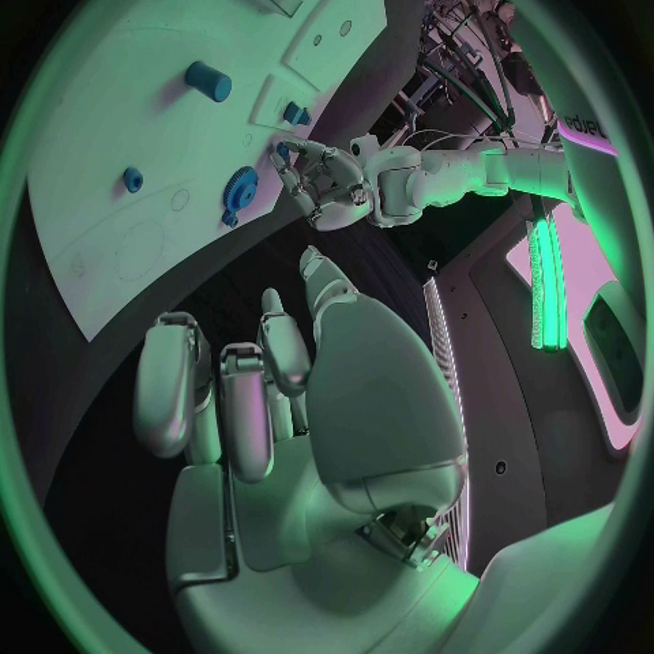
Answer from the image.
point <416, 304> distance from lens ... 2.208 meters
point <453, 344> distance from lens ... 1.911 meters
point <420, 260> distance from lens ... 2.659 meters
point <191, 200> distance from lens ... 0.166 meters
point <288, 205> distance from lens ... 0.482 meters
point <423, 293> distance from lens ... 2.704 meters
